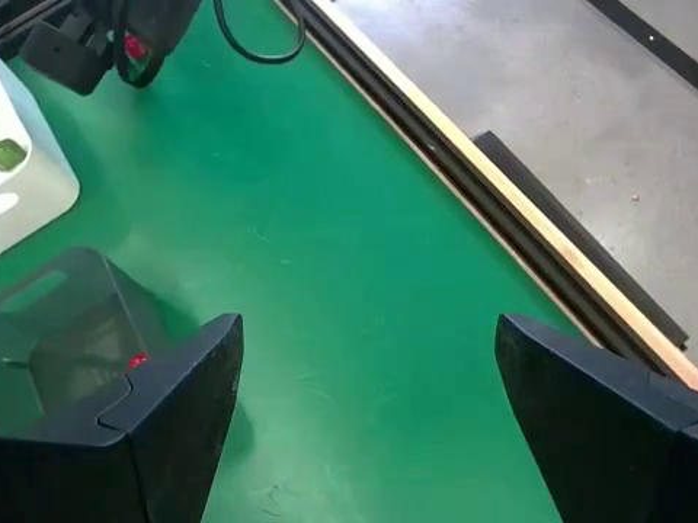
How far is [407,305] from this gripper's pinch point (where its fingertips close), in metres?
0.294

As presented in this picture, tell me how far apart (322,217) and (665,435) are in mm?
382

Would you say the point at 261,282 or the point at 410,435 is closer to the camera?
the point at 410,435

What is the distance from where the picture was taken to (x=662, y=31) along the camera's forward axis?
1.458 meters

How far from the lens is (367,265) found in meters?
0.414

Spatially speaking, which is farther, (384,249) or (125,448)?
(384,249)

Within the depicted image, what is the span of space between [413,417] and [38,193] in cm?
37.8

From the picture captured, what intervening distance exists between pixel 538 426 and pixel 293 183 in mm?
380

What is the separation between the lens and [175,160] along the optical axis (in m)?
0.465

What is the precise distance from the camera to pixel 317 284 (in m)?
0.413

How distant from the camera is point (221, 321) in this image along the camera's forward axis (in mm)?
101

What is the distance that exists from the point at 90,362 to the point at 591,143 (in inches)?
54.56

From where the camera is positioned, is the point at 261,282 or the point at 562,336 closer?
the point at 562,336

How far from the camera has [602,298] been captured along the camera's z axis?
0.373m

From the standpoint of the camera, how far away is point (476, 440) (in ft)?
1.191

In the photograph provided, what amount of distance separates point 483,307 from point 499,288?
2.1cm

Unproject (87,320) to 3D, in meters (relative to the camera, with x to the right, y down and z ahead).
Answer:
(-0.231, 0.052, 0.414)

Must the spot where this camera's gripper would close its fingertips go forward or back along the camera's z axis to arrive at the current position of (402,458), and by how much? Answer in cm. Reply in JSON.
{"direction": "forward", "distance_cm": 25.4}

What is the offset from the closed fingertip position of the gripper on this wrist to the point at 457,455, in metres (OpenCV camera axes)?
(0.074, 0.129, 0.251)

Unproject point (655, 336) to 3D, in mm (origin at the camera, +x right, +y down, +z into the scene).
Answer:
(232, 57, 363)

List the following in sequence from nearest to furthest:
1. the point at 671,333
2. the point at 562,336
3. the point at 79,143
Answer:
the point at 562,336 → the point at 79,143 → the point at 671,333

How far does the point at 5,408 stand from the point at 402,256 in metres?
0.336

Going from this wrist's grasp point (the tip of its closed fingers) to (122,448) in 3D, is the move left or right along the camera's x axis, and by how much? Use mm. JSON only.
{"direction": "left", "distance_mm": 35}

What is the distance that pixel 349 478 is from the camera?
362 millimetres

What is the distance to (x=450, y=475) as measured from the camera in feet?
1.170

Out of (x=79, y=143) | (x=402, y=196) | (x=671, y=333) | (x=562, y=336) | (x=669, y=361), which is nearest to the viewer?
(x=562, y=336)

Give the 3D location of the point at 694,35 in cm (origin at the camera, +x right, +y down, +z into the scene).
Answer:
(104.5, -68.5, 144.4)
